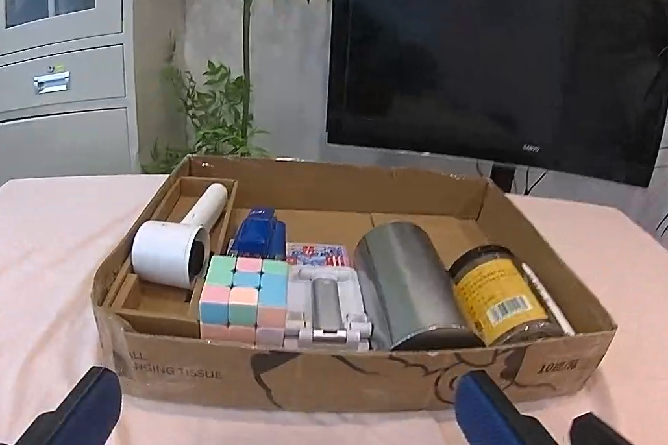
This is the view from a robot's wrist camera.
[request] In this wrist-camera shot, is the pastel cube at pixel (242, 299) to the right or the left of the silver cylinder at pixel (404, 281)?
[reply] left
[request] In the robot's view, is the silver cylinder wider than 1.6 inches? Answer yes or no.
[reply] yes
